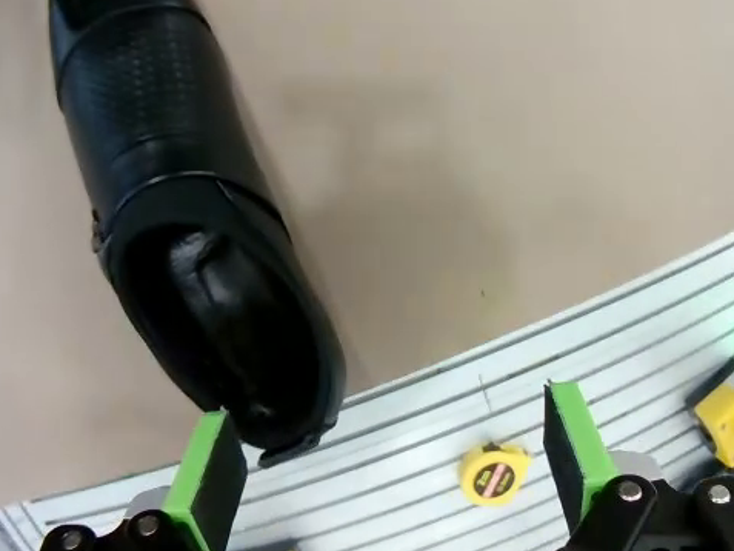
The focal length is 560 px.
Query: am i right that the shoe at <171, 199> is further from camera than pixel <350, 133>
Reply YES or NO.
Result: NO
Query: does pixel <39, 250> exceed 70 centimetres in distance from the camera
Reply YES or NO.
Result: NO
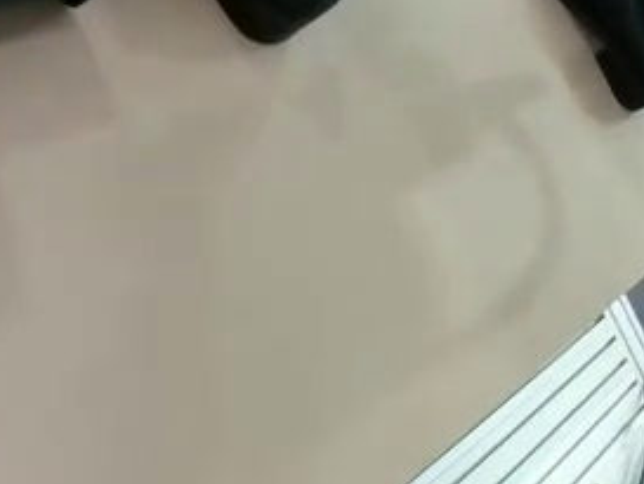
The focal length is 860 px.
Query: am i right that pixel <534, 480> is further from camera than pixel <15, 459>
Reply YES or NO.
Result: YES
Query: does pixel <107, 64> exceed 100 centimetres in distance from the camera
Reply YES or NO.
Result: NO
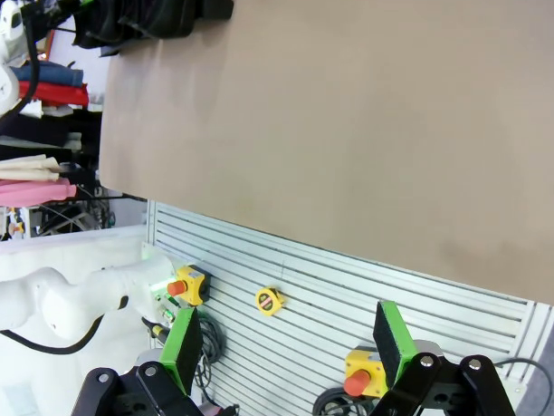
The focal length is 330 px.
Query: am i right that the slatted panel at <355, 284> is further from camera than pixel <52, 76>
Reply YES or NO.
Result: NO
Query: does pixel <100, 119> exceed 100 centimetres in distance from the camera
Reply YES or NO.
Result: YES
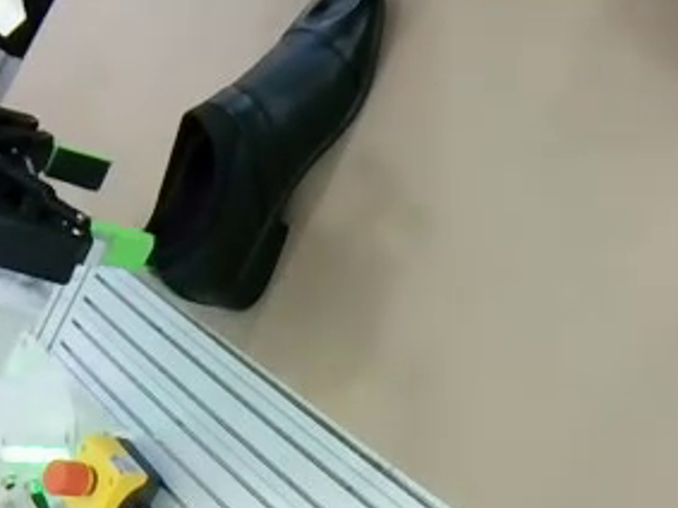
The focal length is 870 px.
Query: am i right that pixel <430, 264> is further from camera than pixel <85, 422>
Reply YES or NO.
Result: NO
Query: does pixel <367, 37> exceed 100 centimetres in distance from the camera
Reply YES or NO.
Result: NO
